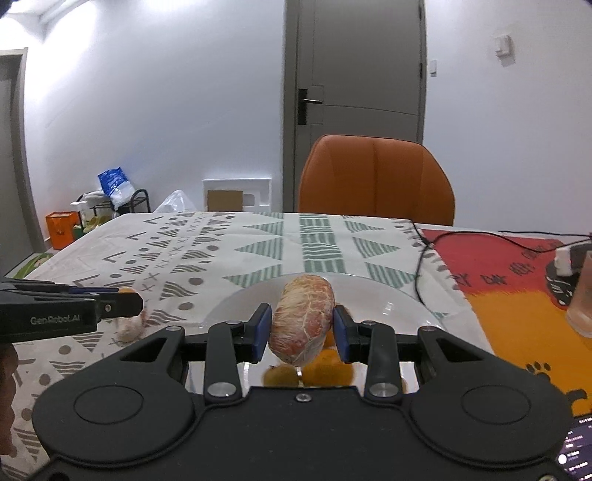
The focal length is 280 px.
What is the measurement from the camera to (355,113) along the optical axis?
5.038 ft

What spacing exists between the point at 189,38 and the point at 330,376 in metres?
1.988

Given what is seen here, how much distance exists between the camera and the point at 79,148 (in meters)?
1.602

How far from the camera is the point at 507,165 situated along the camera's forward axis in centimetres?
78.2

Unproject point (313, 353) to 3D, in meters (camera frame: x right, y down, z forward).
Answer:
(0.005, 0.052, 0.124)

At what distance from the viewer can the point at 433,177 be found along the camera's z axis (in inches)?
29.51

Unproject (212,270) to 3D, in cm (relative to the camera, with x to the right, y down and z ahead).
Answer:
(-12.0, 3.5, 35.2)

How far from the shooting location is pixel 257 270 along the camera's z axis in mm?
359

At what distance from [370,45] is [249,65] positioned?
0.761 metres

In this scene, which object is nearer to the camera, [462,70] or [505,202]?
[505,202]

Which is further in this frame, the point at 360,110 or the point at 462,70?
the point at 360,110

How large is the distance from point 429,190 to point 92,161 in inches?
90.62

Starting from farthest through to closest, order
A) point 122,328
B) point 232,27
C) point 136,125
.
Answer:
point 136,125, point 232,27, point 122,328

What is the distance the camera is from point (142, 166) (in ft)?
5.532

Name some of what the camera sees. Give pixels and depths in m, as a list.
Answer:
- white plate (385, 296): 0.258 m
- peeled pomelo segment (302, 319): 0.129 m

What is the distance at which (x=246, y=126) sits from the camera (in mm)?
1586

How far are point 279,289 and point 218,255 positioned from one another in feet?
0.513

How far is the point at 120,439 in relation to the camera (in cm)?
3.3
